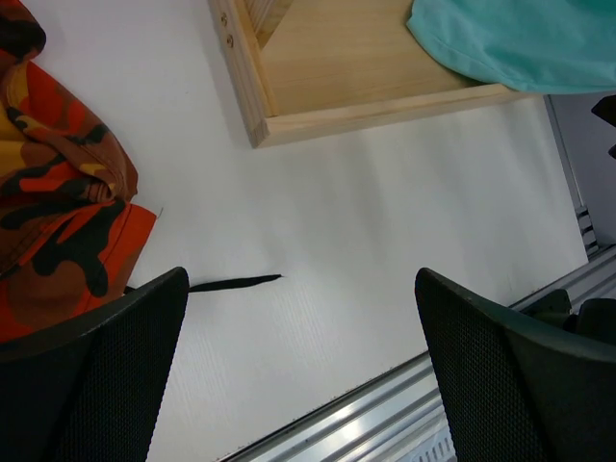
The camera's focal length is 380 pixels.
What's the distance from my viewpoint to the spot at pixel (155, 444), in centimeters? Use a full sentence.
The spot at pixel (155, 444) appears at a camera distance of 33.6 cm.
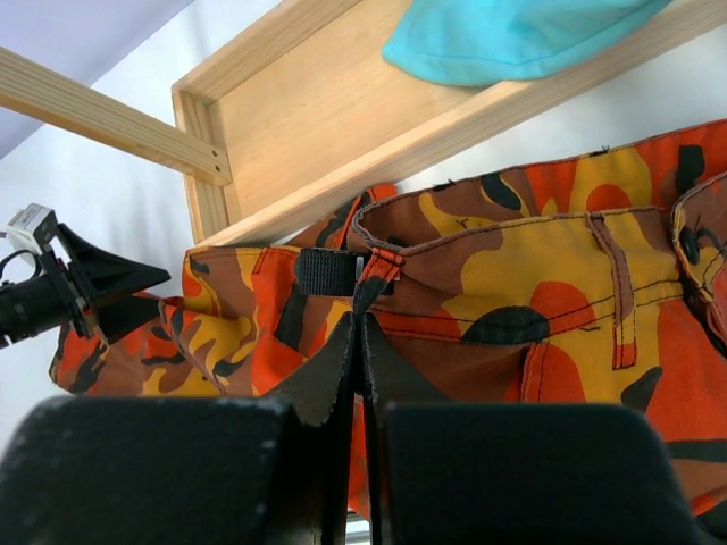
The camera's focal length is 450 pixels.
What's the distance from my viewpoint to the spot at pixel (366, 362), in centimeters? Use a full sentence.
The spot at pixel (366, 362) appears at a camera distance of 10.3 cm.
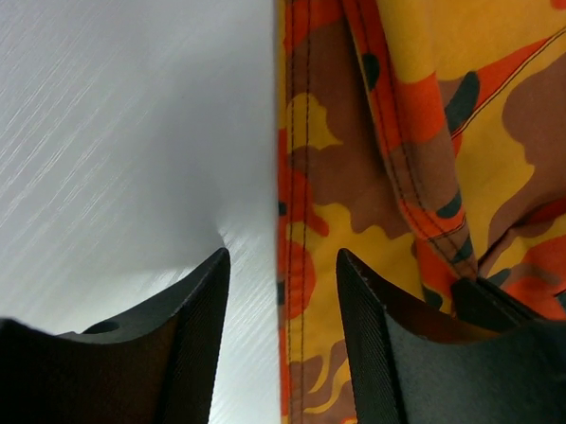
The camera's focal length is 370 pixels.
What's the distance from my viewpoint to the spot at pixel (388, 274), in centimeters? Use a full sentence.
The spot at pixel (388, 274) appears at a camera distance of 18.4 cm.
